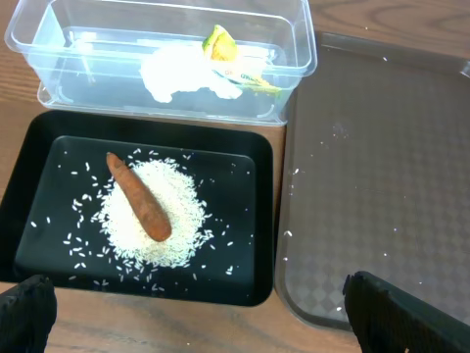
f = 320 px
(1) the black tray at pixel <70, 140> how wide
Answer in inches. Just the number.
Solution: 7.5
(2) How long is it, the black tray at pixel <70, 140>? Answer in inches. Just the number.
Solution: 11.0
(3) What distance is the black tray at pixel <70, 140> from the camera at? Answer in inches. Just the number.
Solution: 15.2
